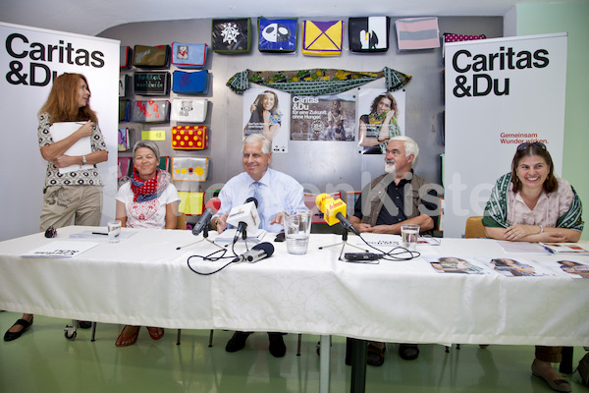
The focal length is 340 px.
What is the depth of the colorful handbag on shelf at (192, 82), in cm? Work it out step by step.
Edge pixels: (171, 82), (208, 82)
Real size across the view ≈ 38.6 cm
Apparent size = 208 - 171 = 37 px
Distance = focal length * real size / apparent size = 340 * 38.6 / 37 = 354.7 cm
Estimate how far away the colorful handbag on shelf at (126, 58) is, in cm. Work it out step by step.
Edge pixels: (126, 45), (125, 68)
Real size across the view ≈ 24.8 cm
Apparent size = sqrt((126 - 125)^2 + (68 - 45)^2) = 23 px
Distance = focal length * real size / apparent size = 340 * 24.8 / 23 = 366.6 cm
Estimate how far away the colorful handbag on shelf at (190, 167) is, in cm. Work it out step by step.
Edge pixels: (170, 168), (208, 169)
Real size across the view ≈ 39.9 cm
Apparent size = sqrt((208 - 170)^2 + (169 - 168)^2) = 38 px
Distance = focal length * real size / apparent size = 340 * 39.9 / 38 = 357.0 cm
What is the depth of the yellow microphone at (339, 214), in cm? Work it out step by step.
Edge pixels: (316, 197), (360, 234)
Real size across the view ≈ 26.2 cm
Apparent size = sqrt((360 - 316)^2 + (234 - 197)^2) = 57 px
Distance = focal length * real size / apparent size = 340 * 26.2 / 57 = 156.3 cm
